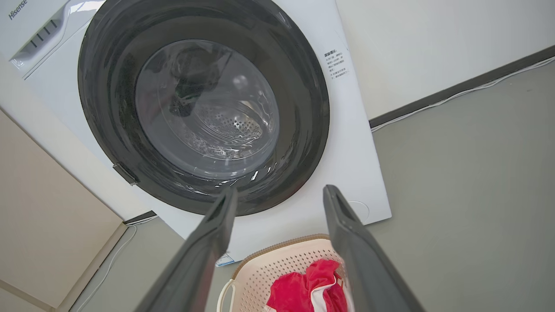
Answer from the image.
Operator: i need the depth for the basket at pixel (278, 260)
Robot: 0.587 m
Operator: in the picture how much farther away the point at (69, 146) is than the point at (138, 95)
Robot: 0.703 m
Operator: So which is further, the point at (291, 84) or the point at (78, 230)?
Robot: The point at (78, 230)
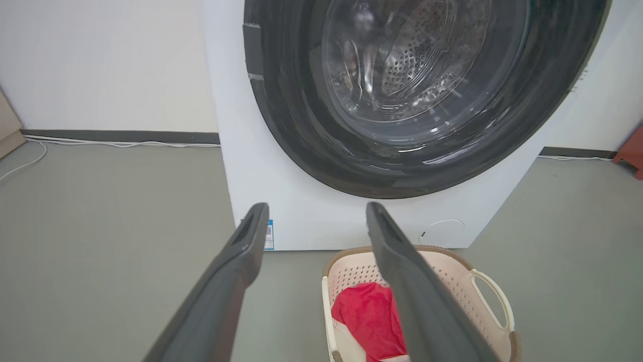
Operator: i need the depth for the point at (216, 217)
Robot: 0.769 m
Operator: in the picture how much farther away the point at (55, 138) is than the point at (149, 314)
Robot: 0.463 m
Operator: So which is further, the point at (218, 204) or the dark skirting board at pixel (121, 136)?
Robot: The dark skirting board at pixel (121, 136)
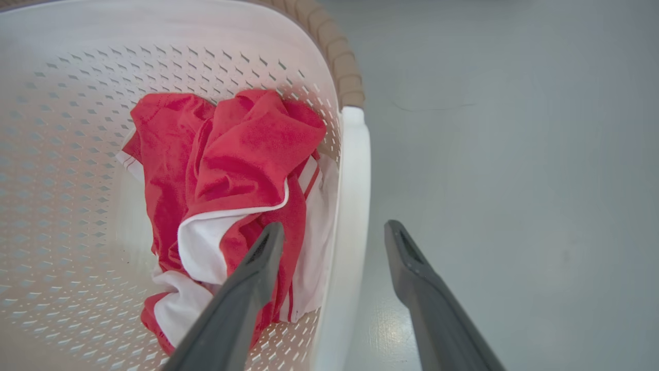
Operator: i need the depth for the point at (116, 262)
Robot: 0.236 m
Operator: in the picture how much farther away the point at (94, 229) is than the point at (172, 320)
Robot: 0.081 m
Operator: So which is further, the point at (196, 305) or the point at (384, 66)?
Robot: The point at (384, 66)
